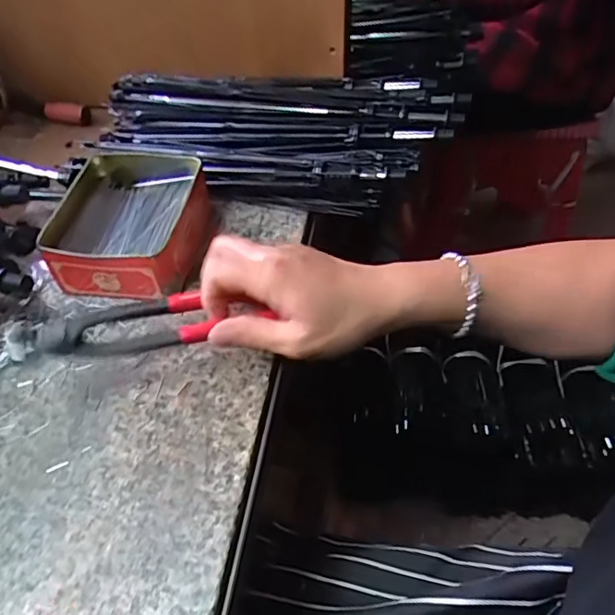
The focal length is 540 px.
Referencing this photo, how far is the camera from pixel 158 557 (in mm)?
291

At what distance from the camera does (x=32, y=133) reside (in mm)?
608

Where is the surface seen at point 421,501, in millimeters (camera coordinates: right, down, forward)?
(218, 371, 1037)

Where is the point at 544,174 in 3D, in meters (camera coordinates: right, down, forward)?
(0.533, -0.301, 1.223)

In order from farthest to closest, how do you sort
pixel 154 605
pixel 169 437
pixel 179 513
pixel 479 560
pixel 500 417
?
1. pixel 500 417
2. pixel 479 560
3. pixel 169 437
4. pixel 179 513
5. pixel 154 605

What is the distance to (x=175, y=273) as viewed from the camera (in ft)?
1.299

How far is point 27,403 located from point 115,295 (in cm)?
9.6

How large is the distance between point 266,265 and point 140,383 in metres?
0.121

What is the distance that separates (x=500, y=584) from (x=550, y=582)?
0.033 m

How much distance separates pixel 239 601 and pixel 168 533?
0.144 meters

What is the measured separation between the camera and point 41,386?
36.5cm

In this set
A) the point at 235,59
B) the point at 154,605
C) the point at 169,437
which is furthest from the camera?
the point at 235,59

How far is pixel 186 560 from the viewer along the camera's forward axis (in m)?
0.289

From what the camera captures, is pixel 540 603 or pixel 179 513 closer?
pixel 179 513

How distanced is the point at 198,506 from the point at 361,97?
14.31 inches

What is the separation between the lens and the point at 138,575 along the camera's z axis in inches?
11.25

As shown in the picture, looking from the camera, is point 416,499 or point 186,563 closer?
point 186,563

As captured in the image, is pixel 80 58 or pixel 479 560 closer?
pixel 479 560

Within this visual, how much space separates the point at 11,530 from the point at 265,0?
49.6cm

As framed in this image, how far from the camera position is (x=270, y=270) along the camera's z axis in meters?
0.322

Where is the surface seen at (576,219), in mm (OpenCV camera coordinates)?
(907, -297, 1830)

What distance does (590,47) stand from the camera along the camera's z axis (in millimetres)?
887

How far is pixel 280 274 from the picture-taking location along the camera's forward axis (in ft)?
1.050
